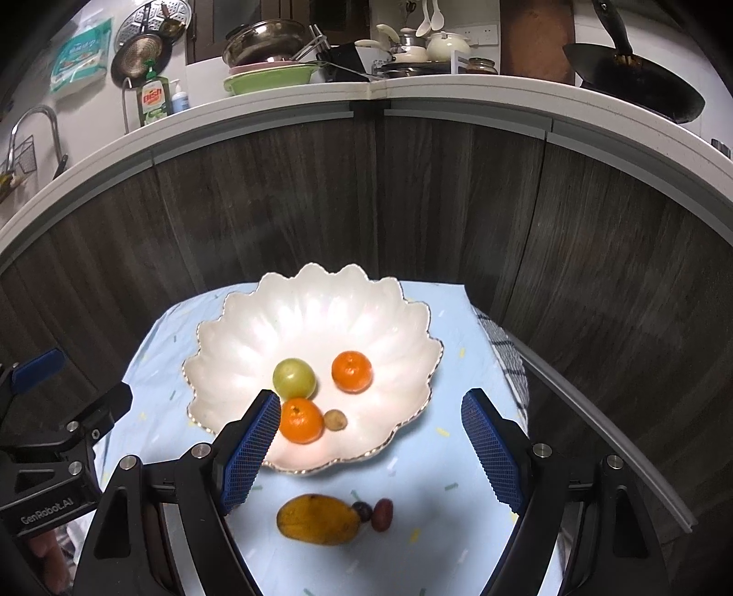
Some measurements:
### Report the depth value at the pearly white scalloped bowl at (316, 317). Reply in plain English.
The camera is 39.7 cm from the pearly white scalloped bowl at (316, 317).

### How far is the yellow-green fruit at (293, 378) from where the picture was taken? Reply in plain English.
Approximately 28.2 cm.

### Can you tell how far the spot at pixel (262, 149) is from the camera? Reply in plain English.
Looks like 43.1 cm.

